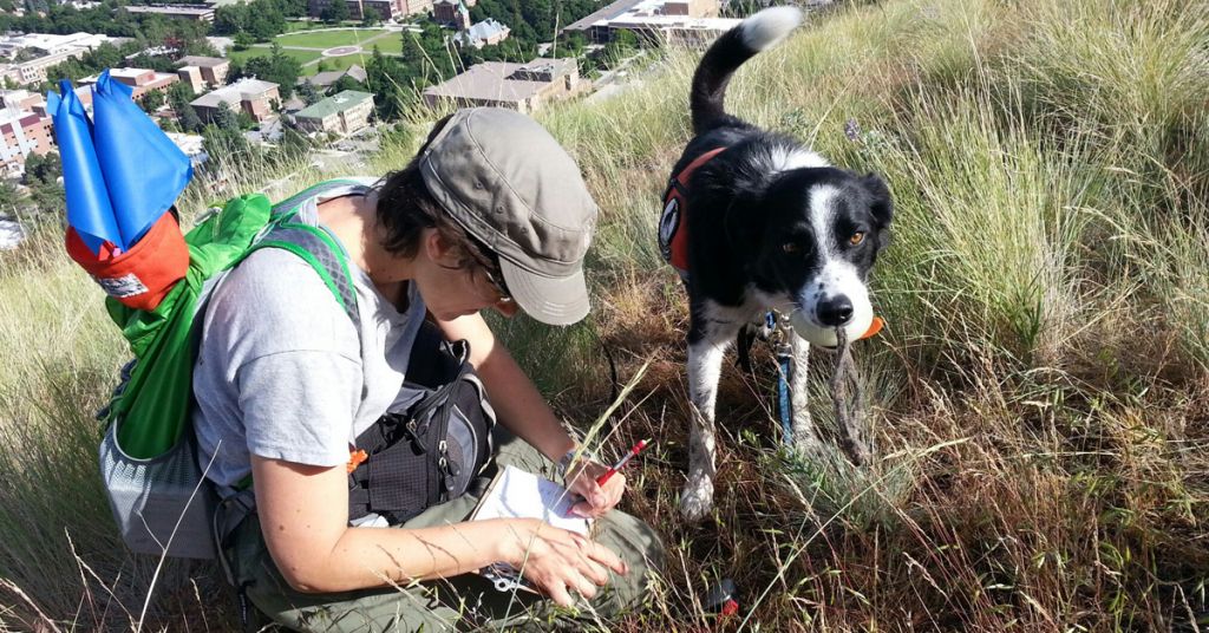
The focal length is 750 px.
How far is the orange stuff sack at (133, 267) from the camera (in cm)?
133.3
